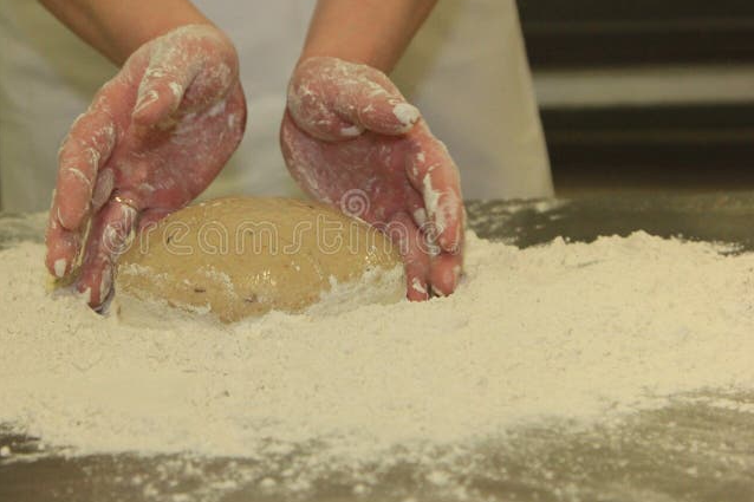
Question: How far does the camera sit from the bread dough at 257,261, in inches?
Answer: roughly 46.5 inches

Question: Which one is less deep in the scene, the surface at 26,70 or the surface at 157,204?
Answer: the surface at 157,204

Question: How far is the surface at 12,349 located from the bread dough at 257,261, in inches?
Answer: roughly 6.8 inches

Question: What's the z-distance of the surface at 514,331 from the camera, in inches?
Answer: roughly 44.1 inches

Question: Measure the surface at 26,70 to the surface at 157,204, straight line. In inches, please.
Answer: roughly 15.1 inches

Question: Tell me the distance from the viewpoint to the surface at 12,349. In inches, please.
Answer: roughly 44.6 inches

